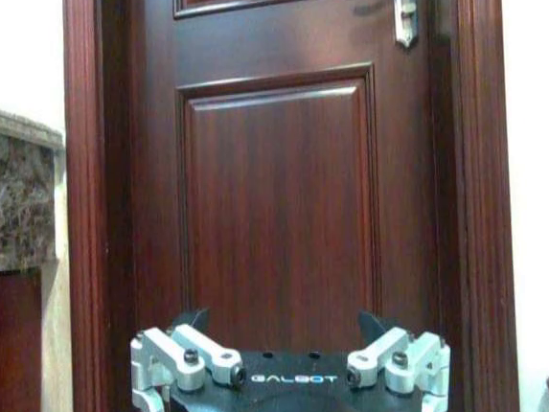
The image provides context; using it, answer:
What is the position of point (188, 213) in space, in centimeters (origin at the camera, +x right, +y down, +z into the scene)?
(-20.7, 1.3, 73.9)

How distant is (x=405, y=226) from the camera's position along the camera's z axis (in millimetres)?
679

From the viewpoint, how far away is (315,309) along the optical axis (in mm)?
699

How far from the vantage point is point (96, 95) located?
65.0 cm

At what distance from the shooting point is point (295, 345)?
70.2 centimetres

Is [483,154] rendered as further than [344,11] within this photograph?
No

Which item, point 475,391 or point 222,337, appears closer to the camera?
point 475,391

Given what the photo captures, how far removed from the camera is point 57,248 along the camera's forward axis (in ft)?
2.136

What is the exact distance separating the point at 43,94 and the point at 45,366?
0.445 meters

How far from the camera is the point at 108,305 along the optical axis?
0.656m

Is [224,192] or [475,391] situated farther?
[224,192]

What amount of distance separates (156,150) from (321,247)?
0.430 m

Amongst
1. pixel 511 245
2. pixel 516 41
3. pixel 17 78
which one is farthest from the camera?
pixel 17 78

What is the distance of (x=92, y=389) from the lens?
62.1cm

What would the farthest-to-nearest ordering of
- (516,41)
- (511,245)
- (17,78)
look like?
(17,78)
(516,41)
(511,245)

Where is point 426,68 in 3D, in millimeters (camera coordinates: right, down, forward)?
(330, -223, 683)

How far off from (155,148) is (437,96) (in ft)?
2.090

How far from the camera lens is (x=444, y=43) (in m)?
0.619

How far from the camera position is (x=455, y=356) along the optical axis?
22.86 inches

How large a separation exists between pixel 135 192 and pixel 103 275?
0.171 m

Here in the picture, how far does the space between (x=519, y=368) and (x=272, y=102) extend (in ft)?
2.023

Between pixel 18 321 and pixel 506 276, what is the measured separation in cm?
91.1

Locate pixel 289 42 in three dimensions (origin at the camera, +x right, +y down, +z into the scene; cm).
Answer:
(3.5, -28.3, 72.5)
